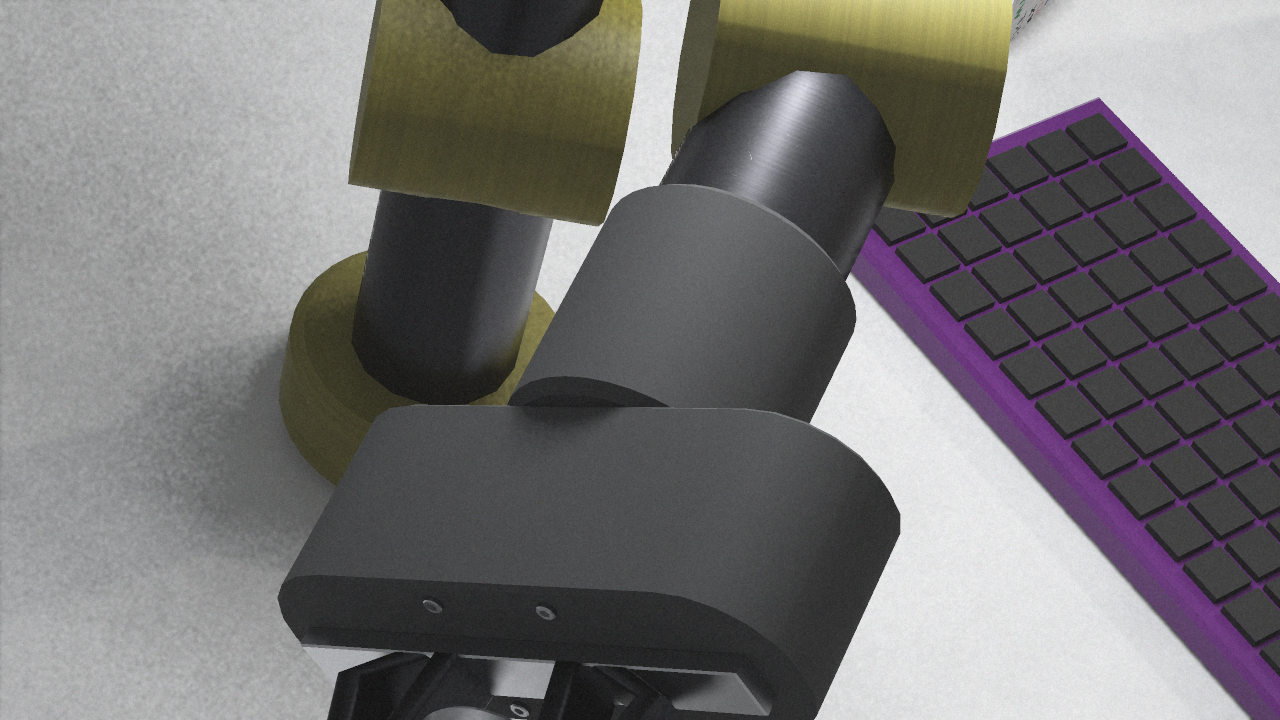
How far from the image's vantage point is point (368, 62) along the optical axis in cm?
106.9

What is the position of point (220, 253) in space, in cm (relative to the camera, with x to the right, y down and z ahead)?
(-13.8, -3.5, 120.6)

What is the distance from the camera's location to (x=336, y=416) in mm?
1128

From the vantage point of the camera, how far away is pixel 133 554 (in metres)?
1.12

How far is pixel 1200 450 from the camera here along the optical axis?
1.21 meters

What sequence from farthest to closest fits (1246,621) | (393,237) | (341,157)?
(341,157)
(1246,621)
(393,237)

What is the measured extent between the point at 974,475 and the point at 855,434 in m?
0.04

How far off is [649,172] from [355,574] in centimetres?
42.8

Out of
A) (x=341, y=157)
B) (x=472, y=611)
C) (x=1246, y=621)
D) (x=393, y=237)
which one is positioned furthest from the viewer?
(x=341, y=157)

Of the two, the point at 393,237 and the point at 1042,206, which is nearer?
the point at 393,237

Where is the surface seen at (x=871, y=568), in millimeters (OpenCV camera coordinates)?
(53, 47, 834)

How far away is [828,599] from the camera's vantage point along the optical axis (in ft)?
2.69

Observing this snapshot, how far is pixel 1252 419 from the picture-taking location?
1.23 meters

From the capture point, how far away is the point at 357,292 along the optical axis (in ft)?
3.81

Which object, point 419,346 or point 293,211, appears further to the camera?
point 293,211

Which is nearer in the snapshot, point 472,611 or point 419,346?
point 472,611

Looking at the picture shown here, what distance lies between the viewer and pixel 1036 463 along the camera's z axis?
1208 millimetres

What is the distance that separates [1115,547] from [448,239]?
0.837 feet

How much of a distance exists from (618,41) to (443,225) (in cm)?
8.0

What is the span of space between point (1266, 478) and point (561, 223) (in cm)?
25.1

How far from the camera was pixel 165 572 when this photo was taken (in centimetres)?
111.6

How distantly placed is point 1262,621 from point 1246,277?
5.98 inches

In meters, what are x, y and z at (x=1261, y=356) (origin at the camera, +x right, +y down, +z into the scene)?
(0.211, -0.001, 1.246)
